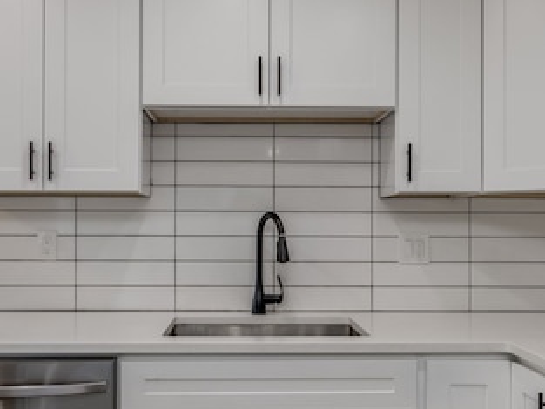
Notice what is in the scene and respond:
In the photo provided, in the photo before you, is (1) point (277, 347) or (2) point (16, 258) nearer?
(1) point (277, 347)

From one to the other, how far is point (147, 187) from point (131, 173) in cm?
26

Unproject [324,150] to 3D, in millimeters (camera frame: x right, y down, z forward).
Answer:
(203, -210, 2686)

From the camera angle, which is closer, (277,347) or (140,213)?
(277,347)

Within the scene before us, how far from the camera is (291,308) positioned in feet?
8.75

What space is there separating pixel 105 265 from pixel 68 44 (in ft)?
2.79

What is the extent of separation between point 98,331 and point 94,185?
0.50 metres

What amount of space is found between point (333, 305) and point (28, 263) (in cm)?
121

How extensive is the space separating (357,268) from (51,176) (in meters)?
1.21

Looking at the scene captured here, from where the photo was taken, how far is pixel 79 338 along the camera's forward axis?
2.03 m

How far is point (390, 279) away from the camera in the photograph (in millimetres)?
2697

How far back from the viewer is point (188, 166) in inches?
105

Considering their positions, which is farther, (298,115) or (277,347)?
(298,115)

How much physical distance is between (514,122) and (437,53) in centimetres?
35

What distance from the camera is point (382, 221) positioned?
8.85 feet

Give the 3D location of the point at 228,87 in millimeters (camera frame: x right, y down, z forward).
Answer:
(-151, -398, 2339)

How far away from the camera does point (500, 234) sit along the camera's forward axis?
107 inches

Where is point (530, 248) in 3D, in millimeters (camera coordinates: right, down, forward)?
(1017, 174, 2716)

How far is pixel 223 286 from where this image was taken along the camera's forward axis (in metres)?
2.66

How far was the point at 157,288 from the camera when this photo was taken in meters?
2.65

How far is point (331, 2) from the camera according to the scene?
237 centimetres
